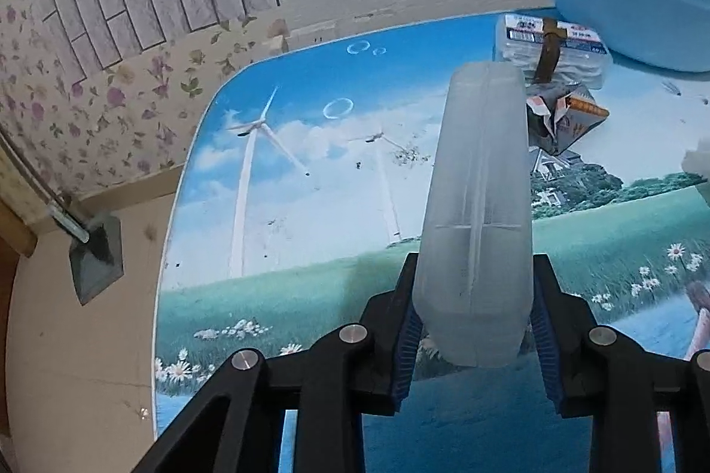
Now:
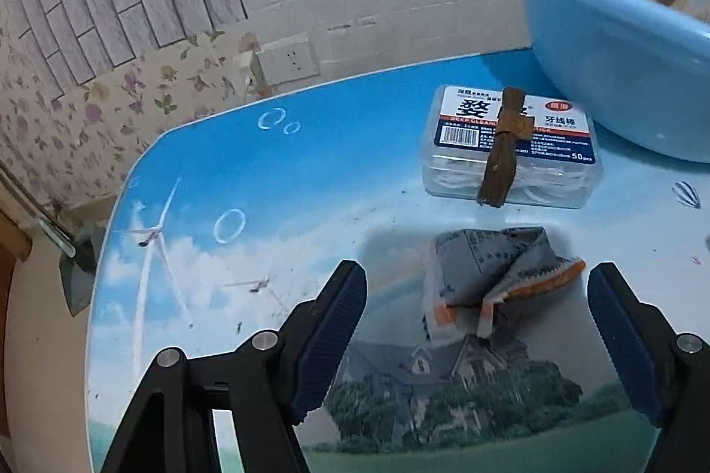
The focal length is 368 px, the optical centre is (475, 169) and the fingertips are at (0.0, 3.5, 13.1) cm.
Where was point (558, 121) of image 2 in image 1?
[580, 34]
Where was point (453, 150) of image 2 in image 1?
[518, 44]
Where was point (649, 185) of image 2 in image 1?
[643, 81]
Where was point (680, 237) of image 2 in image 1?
[668, 109]
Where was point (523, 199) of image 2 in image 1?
[560, 80]
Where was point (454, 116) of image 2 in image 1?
[515, 28]
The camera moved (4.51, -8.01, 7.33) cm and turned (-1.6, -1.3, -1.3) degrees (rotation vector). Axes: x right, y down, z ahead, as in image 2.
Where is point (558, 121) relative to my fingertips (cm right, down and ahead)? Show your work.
In image 1: (580, 34)
Lens distortion: too large to triangulate
Depth by eye: about 16.8 cm
Right of the camera: about 3.9 cm
Down from the camera: about -2.3 cm
Offset = (right, down, depth) - fingertips = (3.9, -2.3, 16.8) - (0.0, 3.5, 13.1) = (3.9, -5.8, 3.7) cm
Between the fingers? no
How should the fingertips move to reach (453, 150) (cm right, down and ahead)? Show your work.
In image 1: (518, 44)
Lens distortion: too large to triangulate
Depth by eye: about 15.2 cm
Right of the camera = (x - centre x) * depth / focal length = (453 - 475) * 15.2 / 368 = -0.9 cm
Down from the camera = (y - centre y) * depth / focal length = (150 - 169) * 15.2 / 368 = -0.8 cm
Offset = (right, down, depth) - fingertips = (-0.9, -0.8, 15.2) - (0.0, 3.5, 13.1) = (-0.9, -4.3, 2.1) cm
Between the fingers? no
